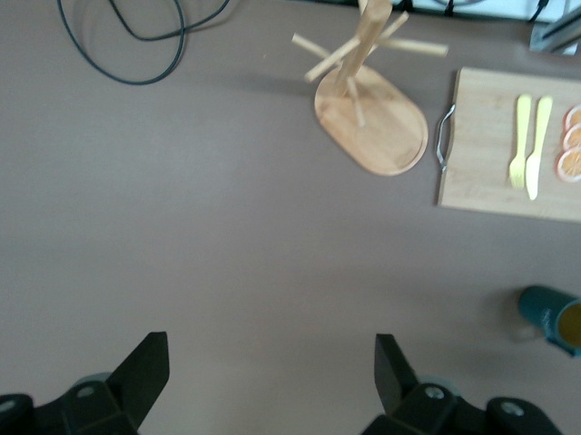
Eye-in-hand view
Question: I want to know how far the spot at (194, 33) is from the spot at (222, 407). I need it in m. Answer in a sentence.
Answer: The direct distance between the spot at (194, 33) and the spot at (222, 407) works out to 0.681 meters.

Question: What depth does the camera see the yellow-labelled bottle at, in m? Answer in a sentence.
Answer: I don't see the yellow-labelled bottle anywhere in the frame.

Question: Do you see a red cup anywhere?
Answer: No

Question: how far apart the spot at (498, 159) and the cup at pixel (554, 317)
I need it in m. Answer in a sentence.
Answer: A straight line from the spot at (498, 159) to the cup at pixel (554, 317) would be 0.277 meters long.

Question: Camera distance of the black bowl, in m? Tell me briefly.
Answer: No black bowl in view, so I can't say.

